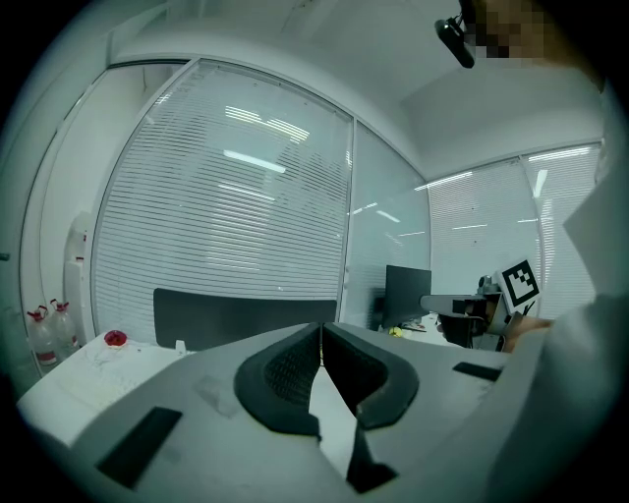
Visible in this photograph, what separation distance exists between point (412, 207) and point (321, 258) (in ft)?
3.70

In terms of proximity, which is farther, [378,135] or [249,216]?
[378,135]

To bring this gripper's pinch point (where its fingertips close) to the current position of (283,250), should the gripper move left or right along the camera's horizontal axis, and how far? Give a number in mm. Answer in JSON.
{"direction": "left", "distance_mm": 158}

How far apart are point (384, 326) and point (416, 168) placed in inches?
65.96

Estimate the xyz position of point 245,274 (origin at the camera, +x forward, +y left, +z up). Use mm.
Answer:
(573, 295, -98)

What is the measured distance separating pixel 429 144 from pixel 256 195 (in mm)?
2237

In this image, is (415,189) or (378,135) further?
(415,189)

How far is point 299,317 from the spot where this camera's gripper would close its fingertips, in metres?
0.59

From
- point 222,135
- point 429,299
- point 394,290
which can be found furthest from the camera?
point 394,290

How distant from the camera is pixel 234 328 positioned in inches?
19.70

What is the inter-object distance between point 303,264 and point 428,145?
2230 millimetres

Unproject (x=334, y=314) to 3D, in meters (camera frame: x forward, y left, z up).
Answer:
(0.728, -0.092, -0.331)

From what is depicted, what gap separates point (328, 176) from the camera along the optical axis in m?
0.80

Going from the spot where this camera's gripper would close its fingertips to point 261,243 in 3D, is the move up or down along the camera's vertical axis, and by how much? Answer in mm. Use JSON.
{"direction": "up", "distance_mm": 87}

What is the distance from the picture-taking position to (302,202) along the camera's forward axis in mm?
716

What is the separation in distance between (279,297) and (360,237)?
58.0 centimetres

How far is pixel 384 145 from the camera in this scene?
1.12 metres

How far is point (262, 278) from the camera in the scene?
0.61 m

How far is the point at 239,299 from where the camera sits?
519 mm

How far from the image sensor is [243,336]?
51.3 centimetres

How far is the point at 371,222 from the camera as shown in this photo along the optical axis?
953 millimetres

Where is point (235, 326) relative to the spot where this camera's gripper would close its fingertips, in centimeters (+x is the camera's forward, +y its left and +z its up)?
(39.2, 32.7, -24.4)

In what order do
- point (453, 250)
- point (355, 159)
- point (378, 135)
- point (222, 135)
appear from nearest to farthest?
point (222, 135)
point (355, 159)
point (378, 135)
point (453, 250)

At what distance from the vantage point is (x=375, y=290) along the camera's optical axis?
946 millimetres

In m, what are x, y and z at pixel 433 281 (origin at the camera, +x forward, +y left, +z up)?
(1.347, -1.266, -0.332)

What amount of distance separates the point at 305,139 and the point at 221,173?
1.662 feet
